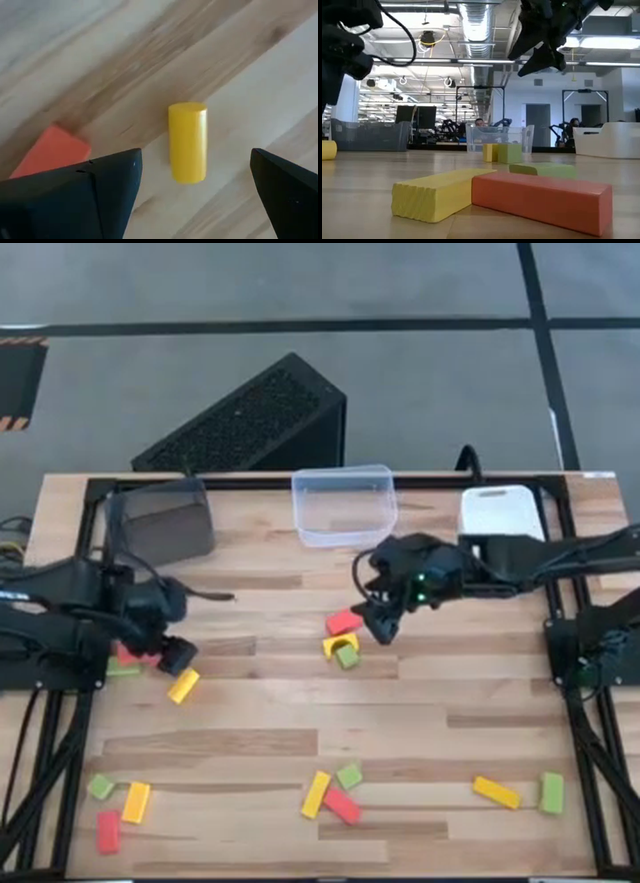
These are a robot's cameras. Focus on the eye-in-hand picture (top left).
the yellow cylinder block seen at [187, 141] vs the red block seen at [51, 149] gripper proximity:
the yellow cylinder block
